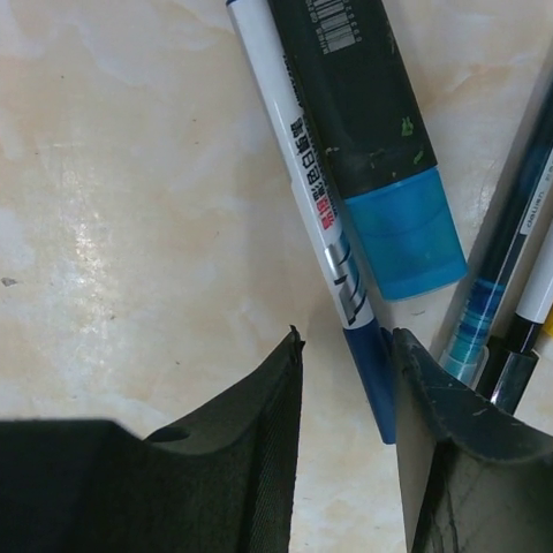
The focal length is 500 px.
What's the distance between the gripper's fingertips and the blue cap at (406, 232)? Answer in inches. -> 1.5 in
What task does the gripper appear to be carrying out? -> The gripper appears to be reaching for a pen lying on the surface.
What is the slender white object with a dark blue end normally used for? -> Writing or drawing
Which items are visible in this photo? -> A white and blue pen, a dark marker-like object with a translucent blue cap, other pens at the right edge and two dark gripper fingers are visible on a marbled surface.
